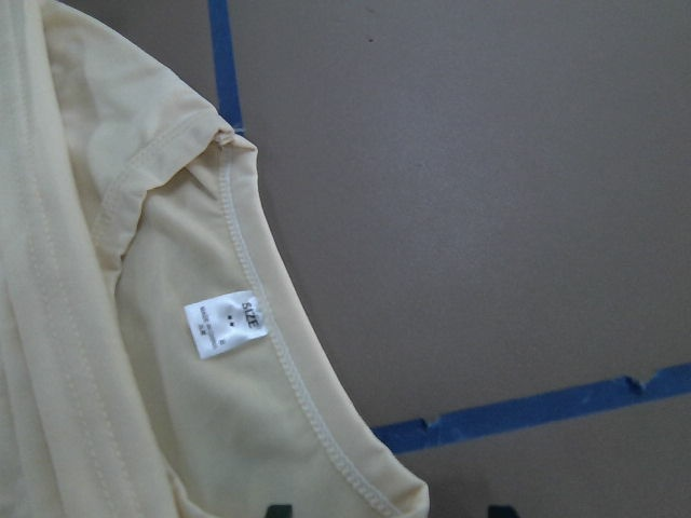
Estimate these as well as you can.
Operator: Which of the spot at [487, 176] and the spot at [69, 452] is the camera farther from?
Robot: The spot at [487, 176] is further.
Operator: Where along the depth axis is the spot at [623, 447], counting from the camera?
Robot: Estimated at 0.167 m.
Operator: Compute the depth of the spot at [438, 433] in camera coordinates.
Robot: The camera is 0.171 m from the spot at [438, 433].
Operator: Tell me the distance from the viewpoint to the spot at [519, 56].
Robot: I'd say 0.244 m.
